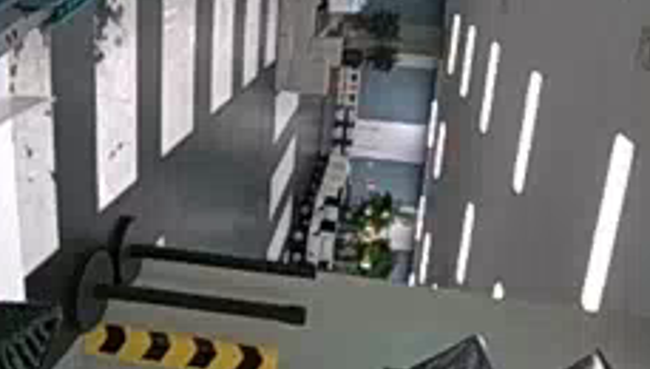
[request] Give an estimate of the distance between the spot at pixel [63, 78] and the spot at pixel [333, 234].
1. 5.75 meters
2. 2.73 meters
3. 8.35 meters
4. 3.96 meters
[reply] 3.
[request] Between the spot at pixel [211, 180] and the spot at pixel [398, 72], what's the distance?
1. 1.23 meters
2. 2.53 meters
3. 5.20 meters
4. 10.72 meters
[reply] 4.
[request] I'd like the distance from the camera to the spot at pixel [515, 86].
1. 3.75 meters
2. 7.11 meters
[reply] 2.
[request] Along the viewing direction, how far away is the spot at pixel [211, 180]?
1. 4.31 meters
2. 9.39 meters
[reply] 1.
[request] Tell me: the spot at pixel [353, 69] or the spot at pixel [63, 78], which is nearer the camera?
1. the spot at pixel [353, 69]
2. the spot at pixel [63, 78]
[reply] 2.
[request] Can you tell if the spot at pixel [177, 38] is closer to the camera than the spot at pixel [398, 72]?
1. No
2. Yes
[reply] 2.
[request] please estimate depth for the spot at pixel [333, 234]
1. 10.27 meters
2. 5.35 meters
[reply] 1.
